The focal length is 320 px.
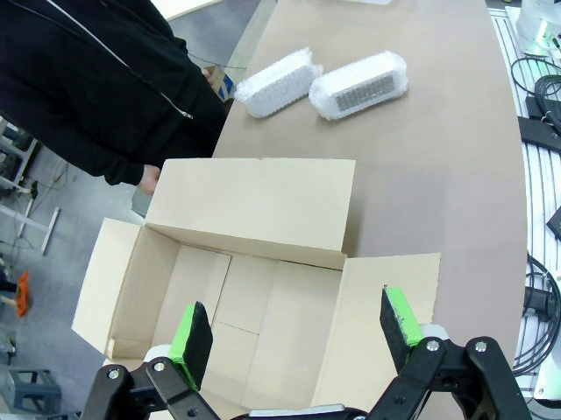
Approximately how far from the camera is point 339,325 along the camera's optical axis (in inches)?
13.07

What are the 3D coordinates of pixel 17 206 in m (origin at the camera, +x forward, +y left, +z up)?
(3.368, 3.678, 0.105)

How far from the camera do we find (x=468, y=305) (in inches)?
14.49

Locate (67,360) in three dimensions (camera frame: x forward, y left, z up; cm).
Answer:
(191.5, 168.6, -117.1)

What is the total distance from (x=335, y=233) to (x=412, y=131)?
260 millimetres

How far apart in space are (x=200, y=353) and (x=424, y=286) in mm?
213

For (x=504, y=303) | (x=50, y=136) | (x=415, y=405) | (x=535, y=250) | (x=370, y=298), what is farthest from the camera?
(x=50, y=136)

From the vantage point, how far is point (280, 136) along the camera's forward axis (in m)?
0.603

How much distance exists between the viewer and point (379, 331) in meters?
0.287

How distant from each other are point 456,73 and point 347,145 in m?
0.268

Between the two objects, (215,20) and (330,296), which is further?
(215,20)

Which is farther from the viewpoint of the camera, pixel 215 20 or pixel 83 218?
pixel 215 20

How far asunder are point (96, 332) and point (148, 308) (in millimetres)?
110

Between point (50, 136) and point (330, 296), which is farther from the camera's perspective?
point (50, 136)

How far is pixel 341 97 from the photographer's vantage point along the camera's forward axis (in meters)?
0.506

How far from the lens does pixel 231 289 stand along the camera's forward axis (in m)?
0.518

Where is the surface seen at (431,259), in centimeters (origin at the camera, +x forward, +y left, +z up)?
(26.3, -13.8, -4.2)

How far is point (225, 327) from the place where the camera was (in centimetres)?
49.6

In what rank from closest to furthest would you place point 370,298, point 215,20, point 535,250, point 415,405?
point 415,405 < point 370,298 < point 535,250 < point 215,20

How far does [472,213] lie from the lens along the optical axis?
0.410m

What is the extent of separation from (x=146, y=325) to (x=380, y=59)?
0.640 metres

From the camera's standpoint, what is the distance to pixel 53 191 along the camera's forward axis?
9.594 ft

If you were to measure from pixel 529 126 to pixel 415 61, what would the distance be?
0.984ft
